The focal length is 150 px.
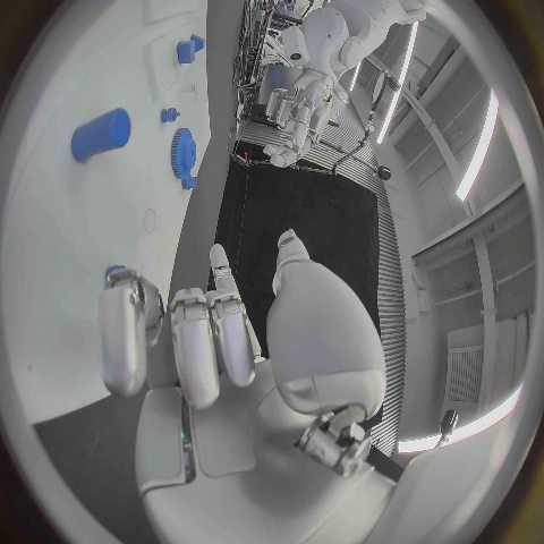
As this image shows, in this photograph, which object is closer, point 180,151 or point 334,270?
point 180,151

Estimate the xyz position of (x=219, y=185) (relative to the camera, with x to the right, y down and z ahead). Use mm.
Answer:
(-179, -259, 520)

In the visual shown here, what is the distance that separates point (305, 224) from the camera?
102.1 centimetres

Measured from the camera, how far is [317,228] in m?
1.043

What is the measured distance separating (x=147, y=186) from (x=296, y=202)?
101.1 centimetres

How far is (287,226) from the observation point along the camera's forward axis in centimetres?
97.8

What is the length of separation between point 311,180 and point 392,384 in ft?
5.861

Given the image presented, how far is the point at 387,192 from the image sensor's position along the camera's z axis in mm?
1542

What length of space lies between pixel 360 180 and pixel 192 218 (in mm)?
1743

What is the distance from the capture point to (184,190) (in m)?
0.222

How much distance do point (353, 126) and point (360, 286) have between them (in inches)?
89.14

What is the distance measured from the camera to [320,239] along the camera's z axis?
1038mm

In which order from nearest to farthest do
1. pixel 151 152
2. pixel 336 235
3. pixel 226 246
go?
pixel 151 152
pixel 226 246
pixel 336 235

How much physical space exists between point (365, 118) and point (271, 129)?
8.568 ft

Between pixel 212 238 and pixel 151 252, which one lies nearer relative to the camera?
pixel 151 252

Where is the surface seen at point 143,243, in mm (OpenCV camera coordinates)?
(-136, -25, 135)

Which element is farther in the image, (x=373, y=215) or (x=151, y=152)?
(x=373, y=215)

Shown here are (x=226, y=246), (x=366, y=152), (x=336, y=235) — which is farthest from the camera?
(x=366, y=152)

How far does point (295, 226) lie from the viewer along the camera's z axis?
3.267 ft

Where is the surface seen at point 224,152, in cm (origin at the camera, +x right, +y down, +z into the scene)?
(-16.2, -36.7, 50.5)

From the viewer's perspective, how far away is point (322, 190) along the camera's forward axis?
1.092 metres

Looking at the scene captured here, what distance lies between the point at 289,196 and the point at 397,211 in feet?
5.411

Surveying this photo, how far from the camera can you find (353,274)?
1082 millimetres
